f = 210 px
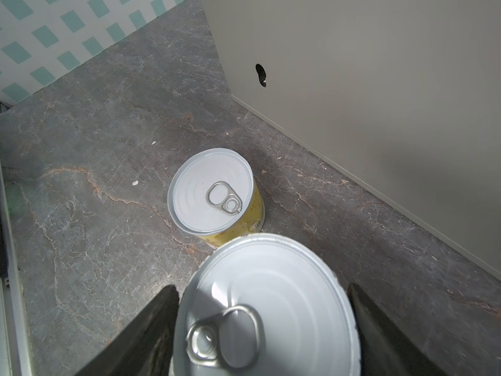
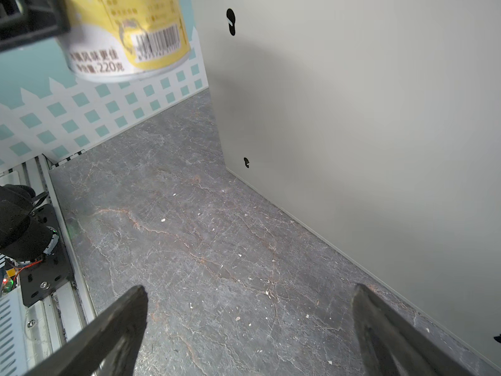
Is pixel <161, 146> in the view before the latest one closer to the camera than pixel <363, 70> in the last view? no
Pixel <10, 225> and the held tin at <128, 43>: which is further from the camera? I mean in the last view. pixel <10, 225>
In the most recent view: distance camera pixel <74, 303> 344 millimetres
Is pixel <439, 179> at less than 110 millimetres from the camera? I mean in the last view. no
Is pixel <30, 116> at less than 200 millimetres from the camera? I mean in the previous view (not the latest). no
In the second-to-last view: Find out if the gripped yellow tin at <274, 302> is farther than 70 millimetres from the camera yes
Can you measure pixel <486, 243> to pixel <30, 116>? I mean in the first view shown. 633 millimetres
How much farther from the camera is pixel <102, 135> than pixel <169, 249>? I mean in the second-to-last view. 100 millimetres
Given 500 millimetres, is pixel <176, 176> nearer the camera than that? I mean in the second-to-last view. yes
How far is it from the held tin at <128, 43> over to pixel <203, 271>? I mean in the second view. 325 millimetres
